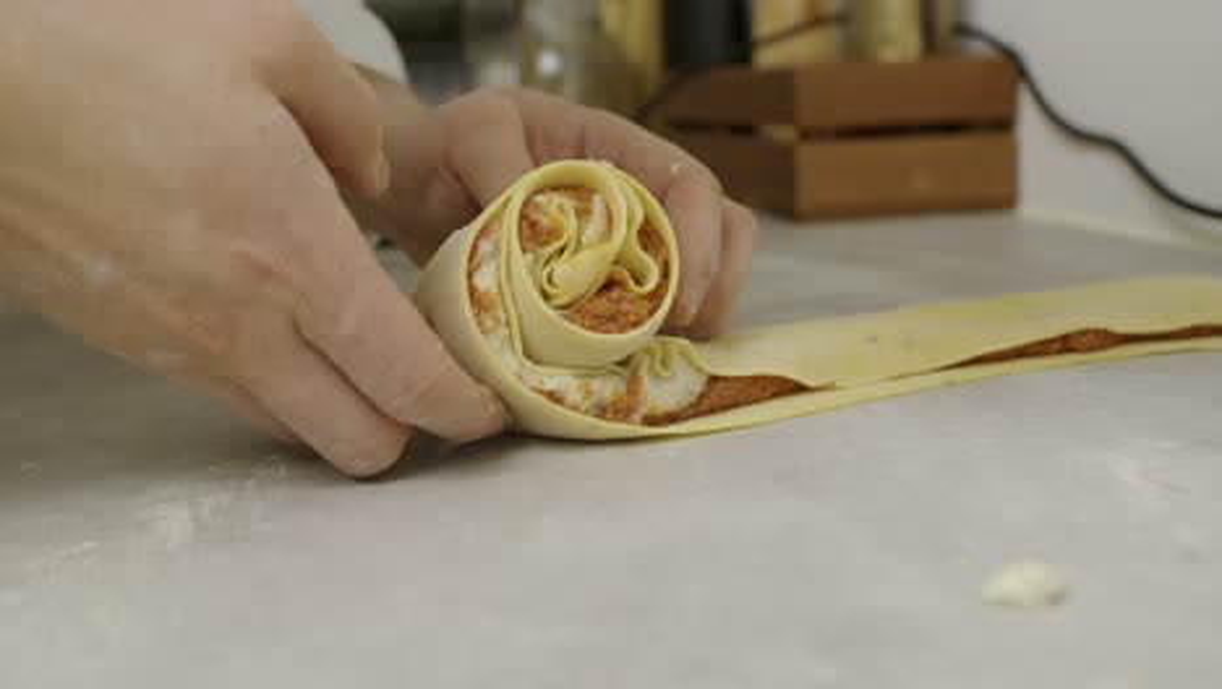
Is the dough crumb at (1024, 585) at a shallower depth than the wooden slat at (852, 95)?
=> Yes
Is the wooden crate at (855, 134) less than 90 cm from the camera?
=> No
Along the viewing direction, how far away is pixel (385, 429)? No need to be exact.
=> 61 cm
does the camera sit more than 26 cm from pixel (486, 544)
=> Yes
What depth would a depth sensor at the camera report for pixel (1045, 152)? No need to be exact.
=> 116 cm
